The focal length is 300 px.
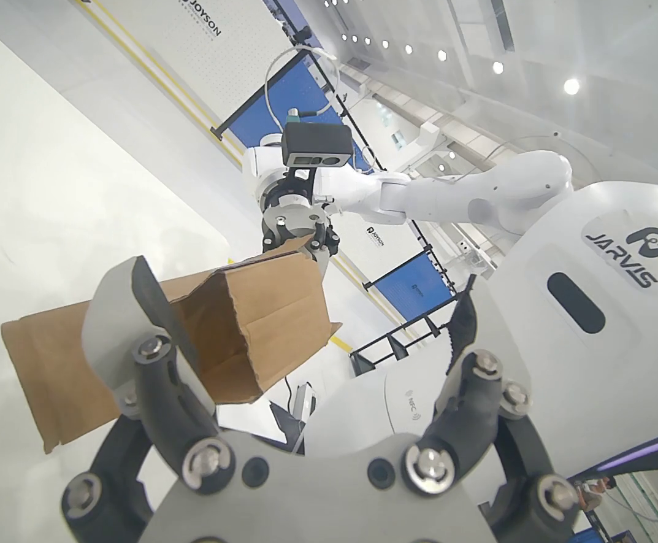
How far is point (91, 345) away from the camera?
71mm

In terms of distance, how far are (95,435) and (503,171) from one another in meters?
0.612

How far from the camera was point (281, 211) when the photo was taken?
33.8 centimetres

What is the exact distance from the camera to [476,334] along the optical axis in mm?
91

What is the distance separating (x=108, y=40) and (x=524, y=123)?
18.872 ft

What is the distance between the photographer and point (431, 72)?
5846mm

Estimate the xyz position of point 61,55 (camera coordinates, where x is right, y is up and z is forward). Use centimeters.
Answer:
(-151.5, 122.0, 145.8)

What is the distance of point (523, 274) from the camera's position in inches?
13.12

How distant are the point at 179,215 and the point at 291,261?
470 millimetres

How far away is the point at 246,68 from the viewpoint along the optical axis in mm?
2409

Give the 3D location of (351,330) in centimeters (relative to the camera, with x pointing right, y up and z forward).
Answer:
(22.3, -58.3, 293.0)

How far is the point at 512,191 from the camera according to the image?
43.2cm

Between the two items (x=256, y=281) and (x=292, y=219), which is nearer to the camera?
(x=256, y=281)

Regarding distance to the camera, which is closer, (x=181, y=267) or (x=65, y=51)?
(x=181, y=267)

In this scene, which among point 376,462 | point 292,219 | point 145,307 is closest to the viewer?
point 376,462

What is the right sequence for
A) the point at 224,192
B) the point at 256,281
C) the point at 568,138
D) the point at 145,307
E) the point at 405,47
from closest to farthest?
the point at 145,307 < the point at 256,281 < the point at 224,192 < the point at 568,138 < the point at 405,47

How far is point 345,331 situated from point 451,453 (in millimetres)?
2787

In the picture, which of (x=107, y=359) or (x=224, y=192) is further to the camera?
(x=224, y=192)

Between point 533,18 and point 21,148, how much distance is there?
5585 mm

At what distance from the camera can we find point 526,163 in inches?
16.80

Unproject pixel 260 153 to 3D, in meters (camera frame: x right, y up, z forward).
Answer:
(-0.098, 0.171, 0.416)

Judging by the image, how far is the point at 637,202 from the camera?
0.271 m

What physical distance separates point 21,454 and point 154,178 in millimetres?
507
